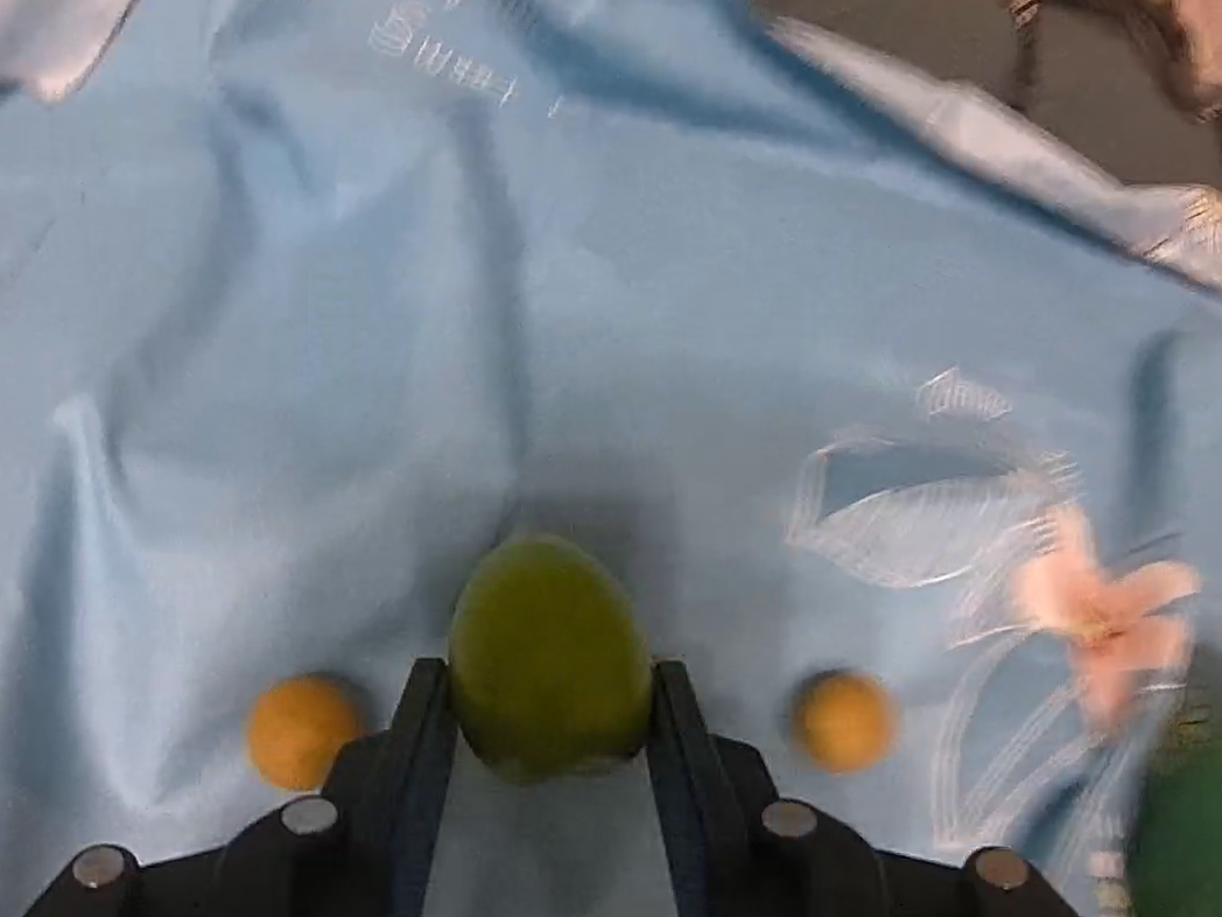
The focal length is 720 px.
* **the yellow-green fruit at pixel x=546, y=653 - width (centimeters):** 3.0
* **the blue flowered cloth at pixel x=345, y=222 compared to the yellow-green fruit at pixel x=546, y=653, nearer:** yellow-green fruit
